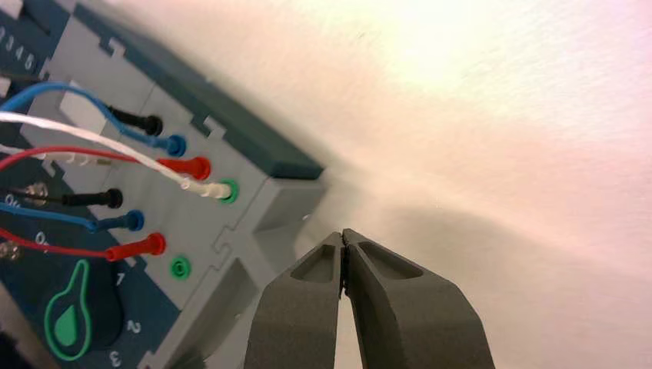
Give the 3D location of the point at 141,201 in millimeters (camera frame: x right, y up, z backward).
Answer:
(-114, -12, -204)

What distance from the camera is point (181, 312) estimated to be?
0.633ft

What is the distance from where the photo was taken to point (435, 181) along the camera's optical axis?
230 mm

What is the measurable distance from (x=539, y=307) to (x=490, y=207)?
0.228 ft

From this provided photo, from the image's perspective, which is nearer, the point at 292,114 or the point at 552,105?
the point at 552,105

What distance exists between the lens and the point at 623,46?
0.638ft

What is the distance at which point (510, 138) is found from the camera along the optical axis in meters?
0.214

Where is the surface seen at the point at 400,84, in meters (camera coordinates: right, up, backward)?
(0.055, 0.072, -0.238)

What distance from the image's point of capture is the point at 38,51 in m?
0.240

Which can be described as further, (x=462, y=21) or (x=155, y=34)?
(x=155, y=34)

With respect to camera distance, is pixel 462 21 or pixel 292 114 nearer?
pixel 462 21

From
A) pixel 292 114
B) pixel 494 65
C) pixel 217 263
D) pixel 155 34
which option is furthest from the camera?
pixel 155 34

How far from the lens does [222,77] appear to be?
290mm

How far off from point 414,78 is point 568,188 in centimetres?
12.3

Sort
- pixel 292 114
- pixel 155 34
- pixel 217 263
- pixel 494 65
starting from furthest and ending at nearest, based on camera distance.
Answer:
pixel 155 34, pixel 292 114, pixel 494 65, pixel 217 263

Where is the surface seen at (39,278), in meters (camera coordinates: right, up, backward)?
(-0.212, -0.072, -0.241)

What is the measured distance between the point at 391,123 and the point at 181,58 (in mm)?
209

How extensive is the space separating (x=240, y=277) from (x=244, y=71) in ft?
0.587

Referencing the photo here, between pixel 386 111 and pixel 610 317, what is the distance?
19.0cm

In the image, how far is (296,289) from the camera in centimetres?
8.1

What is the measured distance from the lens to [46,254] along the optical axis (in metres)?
0.237

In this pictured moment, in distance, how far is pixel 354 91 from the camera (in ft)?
0.818

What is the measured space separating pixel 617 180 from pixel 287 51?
0.244 metres
